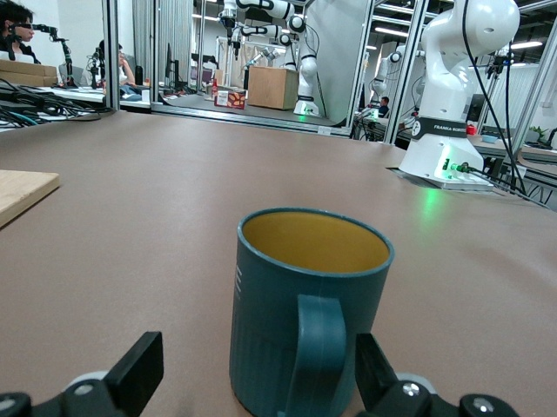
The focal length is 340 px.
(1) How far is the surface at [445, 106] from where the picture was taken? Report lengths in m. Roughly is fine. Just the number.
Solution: 0.77
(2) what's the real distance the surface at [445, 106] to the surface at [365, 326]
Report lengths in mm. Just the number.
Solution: 754
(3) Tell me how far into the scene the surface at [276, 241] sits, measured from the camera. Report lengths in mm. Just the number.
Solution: 200
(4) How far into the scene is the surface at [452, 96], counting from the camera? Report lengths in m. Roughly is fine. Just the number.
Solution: 0.76
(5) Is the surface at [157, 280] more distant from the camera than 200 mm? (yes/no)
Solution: Yes
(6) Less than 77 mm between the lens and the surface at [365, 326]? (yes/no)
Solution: No
